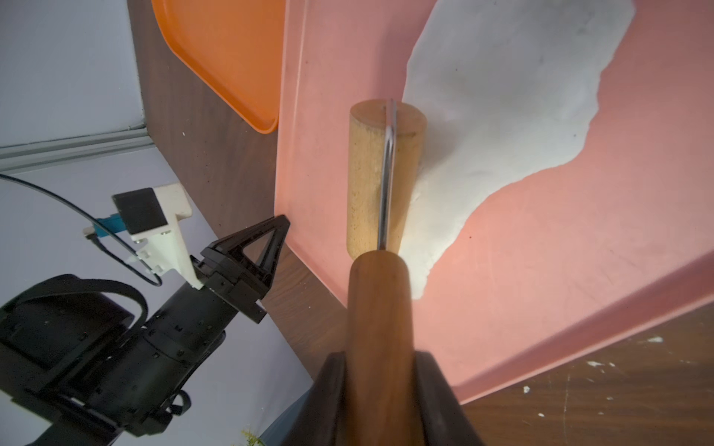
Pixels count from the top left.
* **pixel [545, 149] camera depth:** 12.9 cm
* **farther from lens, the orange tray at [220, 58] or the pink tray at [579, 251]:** The orange tray
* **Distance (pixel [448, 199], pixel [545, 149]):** 5.9 cm
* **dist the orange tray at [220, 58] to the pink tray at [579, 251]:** 36.5 cm
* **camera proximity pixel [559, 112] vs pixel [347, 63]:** Pixel [559, 112]
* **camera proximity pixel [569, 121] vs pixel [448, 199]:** Pixel [569, 121]
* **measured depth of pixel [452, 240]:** 18.7 cm
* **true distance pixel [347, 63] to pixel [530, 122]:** 12.5 cm
